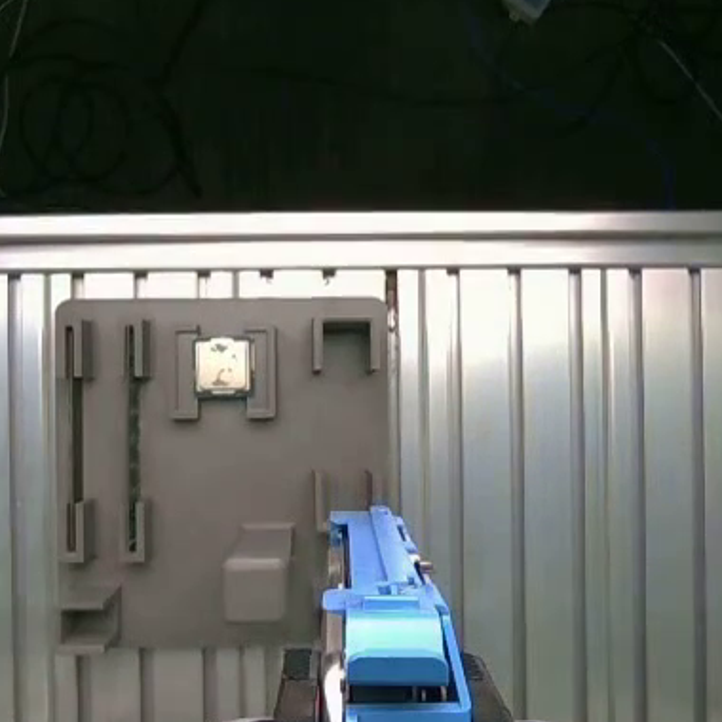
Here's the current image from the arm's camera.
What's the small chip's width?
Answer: 3 centimeters
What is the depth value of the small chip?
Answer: Estimated at 46 centimeters.
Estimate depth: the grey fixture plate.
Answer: I'd estimate 47 centimeters.
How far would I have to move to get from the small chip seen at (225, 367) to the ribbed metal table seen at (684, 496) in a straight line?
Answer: Looks like 31 centimeters.
